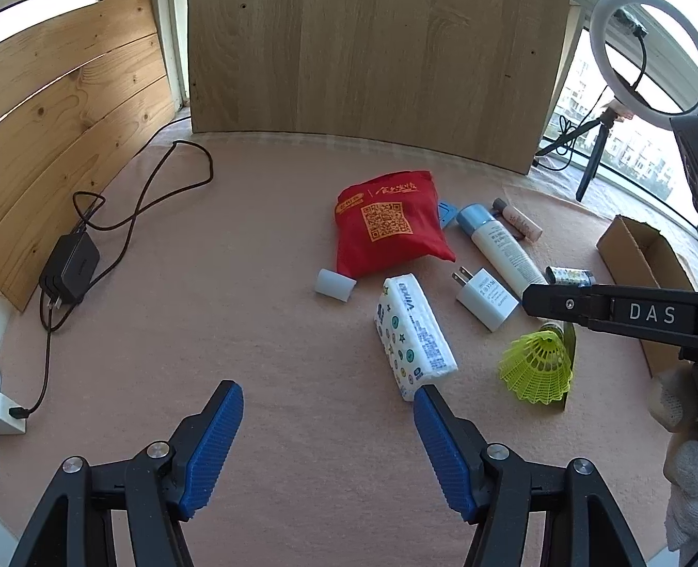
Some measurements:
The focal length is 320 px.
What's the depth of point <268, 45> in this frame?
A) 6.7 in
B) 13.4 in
B
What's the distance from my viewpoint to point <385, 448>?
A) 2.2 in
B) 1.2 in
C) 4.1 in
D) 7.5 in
D
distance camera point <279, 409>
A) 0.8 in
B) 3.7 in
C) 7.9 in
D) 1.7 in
C
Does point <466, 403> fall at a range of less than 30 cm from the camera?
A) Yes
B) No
A
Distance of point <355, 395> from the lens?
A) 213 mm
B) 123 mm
A
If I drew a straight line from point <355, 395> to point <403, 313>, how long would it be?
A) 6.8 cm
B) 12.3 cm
A
